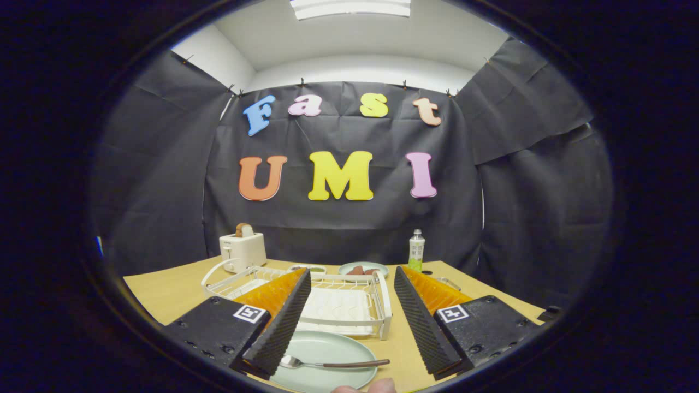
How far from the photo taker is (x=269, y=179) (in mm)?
908

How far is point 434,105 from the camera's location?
1.022 metres

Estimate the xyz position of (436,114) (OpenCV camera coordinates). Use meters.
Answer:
(0.583, -0.704, 1.016)

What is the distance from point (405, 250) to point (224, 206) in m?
1.090

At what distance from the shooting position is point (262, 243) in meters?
0.688

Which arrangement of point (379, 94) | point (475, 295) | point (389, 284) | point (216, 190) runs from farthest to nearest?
point (379, 94)
point (216, 190)
point (389, 284)
point (475, 295)

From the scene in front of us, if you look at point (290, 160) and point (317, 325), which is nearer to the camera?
point (317, 325)

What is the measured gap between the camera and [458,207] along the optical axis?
0.930 meters

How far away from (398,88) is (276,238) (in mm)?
1440

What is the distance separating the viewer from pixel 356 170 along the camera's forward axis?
0.960m

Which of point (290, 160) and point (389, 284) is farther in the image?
point (290, 160)

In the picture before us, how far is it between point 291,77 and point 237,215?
1.253 meters

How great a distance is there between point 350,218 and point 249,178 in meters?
0.649

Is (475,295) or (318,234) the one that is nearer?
(475,295)

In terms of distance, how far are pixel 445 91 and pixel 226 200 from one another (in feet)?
6.087

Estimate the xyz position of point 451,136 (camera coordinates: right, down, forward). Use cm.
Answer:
(65.5, -50.1, 98.5)

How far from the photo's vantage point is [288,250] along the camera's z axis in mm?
872

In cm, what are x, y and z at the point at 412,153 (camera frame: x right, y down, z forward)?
(34.3, -32.6, 98.0)

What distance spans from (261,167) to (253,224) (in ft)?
1.226

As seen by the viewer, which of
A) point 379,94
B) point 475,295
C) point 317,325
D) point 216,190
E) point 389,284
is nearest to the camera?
point 317,325

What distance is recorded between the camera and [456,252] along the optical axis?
89.4 centimetres

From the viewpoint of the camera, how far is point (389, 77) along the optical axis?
1.047m

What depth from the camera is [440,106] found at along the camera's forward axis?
1.023 m
